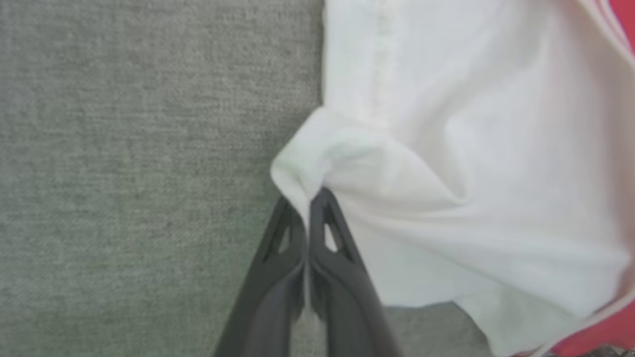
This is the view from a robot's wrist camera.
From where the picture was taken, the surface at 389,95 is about 10.4 centimeters away.
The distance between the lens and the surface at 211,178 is 10.0 centimeters.
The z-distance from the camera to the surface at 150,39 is 8.7 centimeters.
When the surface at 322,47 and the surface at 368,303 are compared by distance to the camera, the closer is the surface at 368,303.
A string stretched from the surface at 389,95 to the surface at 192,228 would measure 6.1 centimeters.
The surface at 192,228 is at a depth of 10.2 centimeters.
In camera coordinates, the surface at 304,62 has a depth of 9.9 centimeters.
